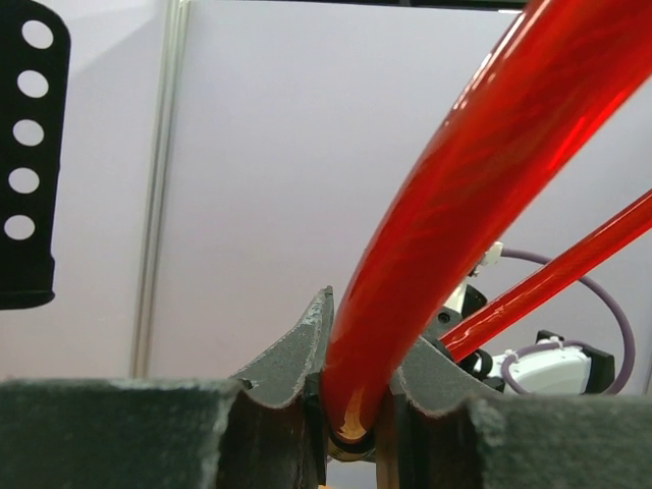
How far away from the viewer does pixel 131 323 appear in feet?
3.31

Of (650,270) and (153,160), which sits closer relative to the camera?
(650,270)

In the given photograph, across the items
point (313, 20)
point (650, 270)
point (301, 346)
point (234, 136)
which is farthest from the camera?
point (234, 136)

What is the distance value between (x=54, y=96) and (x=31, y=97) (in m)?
0.02

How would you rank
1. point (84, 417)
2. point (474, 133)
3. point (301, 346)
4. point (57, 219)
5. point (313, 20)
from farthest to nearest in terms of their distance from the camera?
point (313, 20)
point (57, 219)
point (301, 346)
point (474, 133)
point (84, 417)

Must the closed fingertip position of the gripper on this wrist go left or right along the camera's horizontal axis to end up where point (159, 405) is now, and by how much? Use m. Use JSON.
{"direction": "left", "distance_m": 0.023}

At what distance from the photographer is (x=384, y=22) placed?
82.1cm

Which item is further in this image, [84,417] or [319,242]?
[319,242]

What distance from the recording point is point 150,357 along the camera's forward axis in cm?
104.1

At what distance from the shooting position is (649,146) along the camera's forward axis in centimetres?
67.2

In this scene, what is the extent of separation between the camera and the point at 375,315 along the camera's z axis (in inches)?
2.77

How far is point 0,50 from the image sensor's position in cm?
38.7

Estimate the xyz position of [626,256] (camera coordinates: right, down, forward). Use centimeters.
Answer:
(50.0, 1.9, 69.2)

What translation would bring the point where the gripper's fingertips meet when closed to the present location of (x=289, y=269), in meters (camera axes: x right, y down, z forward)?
(-0.082, 0.032, 0.763)

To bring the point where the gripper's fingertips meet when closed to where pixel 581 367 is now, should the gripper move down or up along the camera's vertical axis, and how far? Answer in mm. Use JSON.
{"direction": "down", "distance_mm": 122}

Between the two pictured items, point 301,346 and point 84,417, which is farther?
point 301,346

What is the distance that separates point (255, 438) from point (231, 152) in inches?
37.07

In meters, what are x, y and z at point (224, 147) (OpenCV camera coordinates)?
(-0.211, -0.205, 0.946)

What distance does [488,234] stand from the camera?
0.06 metres

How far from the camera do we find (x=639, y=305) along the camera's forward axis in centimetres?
68.9

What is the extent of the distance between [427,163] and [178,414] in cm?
4.4

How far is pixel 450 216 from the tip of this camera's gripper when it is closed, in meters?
0.09

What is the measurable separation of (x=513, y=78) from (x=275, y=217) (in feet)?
2.87

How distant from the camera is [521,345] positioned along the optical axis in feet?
2.49

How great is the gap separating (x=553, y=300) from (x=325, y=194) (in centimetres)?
46.4

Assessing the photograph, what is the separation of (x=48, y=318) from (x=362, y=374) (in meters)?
0.90

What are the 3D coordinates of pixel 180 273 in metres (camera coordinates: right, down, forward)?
(-0.318, 0.064, 1.000)
